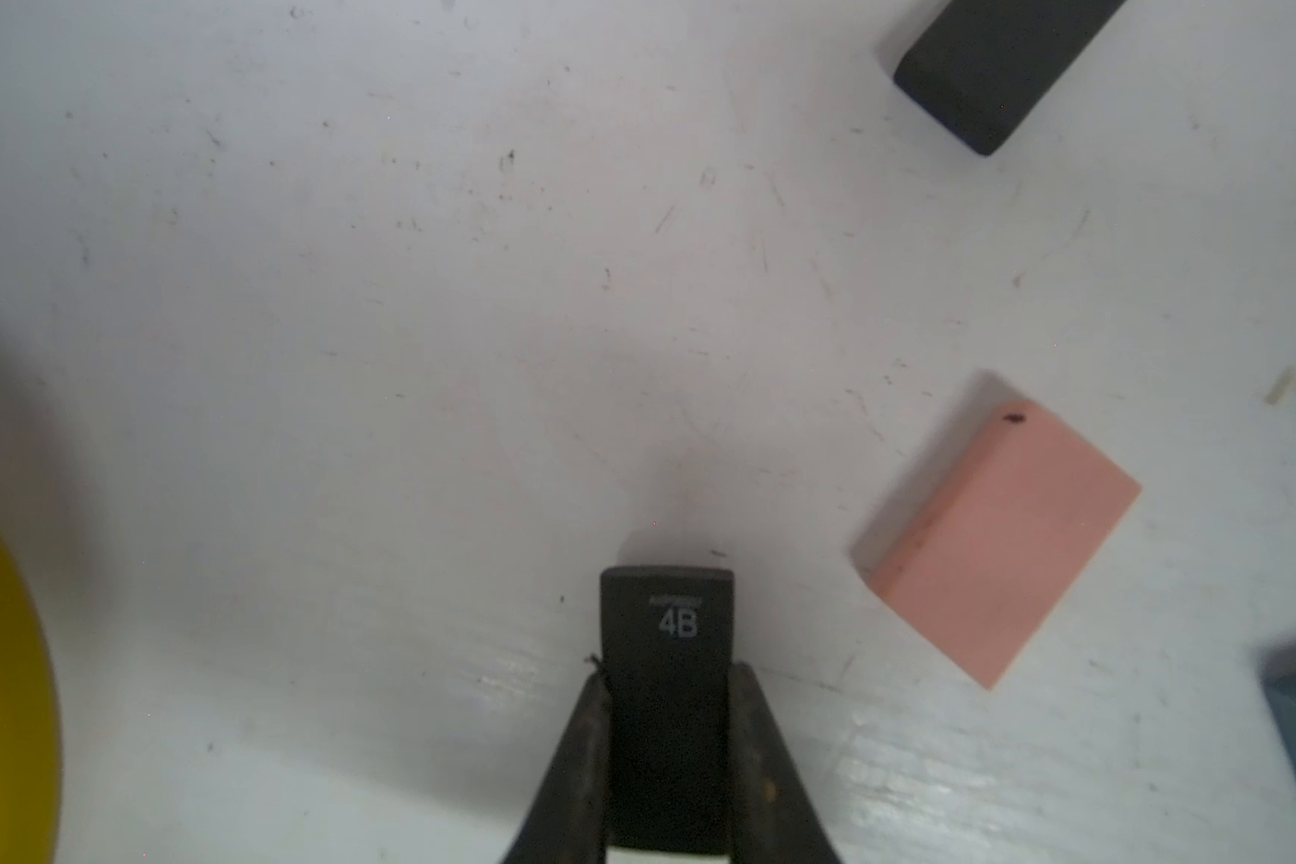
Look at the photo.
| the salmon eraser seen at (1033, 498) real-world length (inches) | 1.7 |
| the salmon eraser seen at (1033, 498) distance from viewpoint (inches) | 3.5 |
